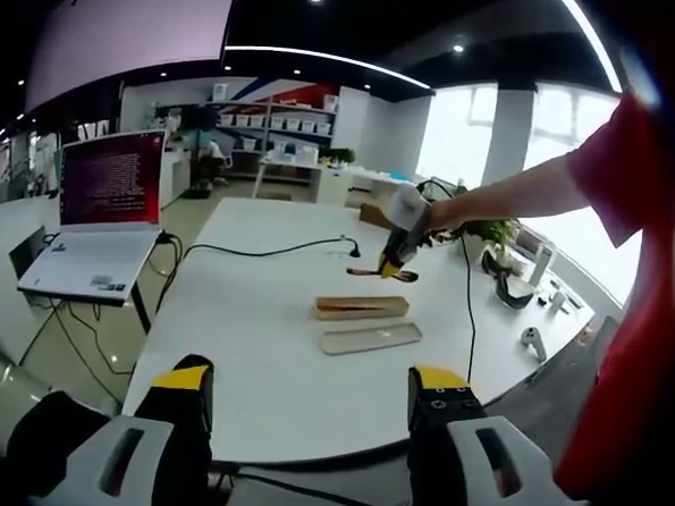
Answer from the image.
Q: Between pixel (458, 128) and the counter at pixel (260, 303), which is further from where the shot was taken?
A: pixel (458, 128)
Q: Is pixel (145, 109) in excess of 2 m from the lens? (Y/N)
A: Y
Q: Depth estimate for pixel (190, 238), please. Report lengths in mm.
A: 2319 mm
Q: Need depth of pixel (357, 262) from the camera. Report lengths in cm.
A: 78.2 cm
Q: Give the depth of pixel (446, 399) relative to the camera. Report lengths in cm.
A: 7.6 cm
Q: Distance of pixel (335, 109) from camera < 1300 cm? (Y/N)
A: Y
